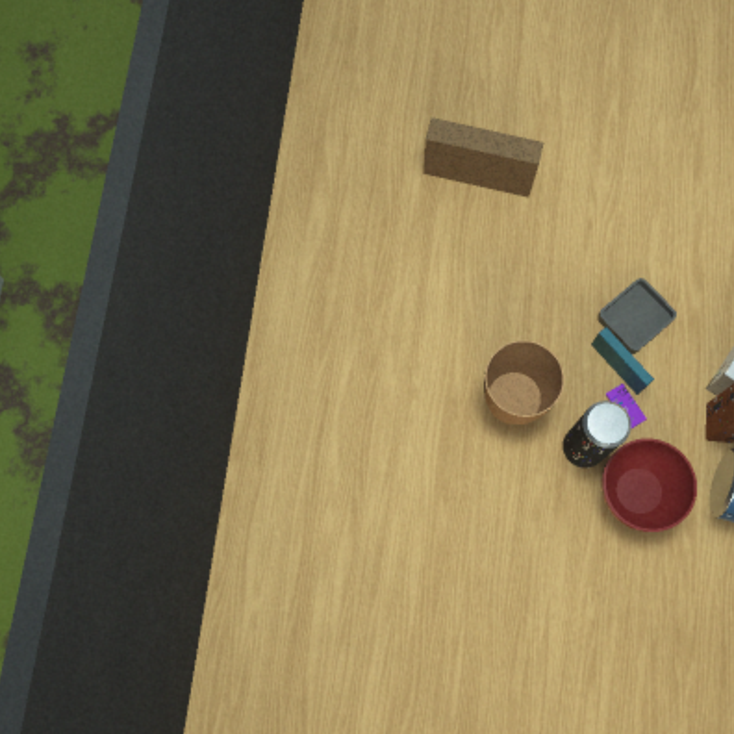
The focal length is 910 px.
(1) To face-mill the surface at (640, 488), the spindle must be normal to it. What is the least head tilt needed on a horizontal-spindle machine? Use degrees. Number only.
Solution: 90
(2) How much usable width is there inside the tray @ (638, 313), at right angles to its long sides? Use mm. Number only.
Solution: 62
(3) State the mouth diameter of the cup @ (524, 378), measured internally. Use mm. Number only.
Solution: 87
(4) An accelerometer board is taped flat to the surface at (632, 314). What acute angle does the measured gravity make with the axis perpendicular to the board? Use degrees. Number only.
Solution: 0
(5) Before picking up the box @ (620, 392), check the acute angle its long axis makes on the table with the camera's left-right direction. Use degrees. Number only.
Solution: 59
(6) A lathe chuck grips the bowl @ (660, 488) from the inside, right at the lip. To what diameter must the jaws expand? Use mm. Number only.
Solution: 103
